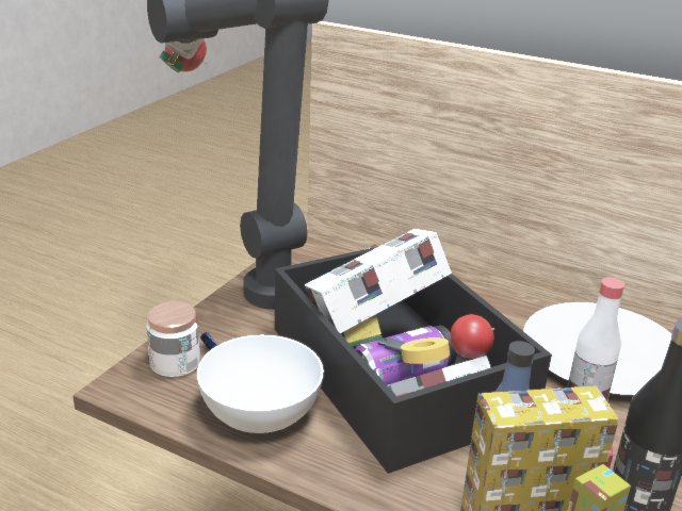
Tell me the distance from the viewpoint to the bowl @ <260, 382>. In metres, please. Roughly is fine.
1.2 m.

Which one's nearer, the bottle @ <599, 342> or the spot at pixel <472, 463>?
The spot at pixel <472, 463>.

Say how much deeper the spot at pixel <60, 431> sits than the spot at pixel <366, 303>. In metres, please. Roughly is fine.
1.1 m.

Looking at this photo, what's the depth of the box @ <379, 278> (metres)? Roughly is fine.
1.2 m.

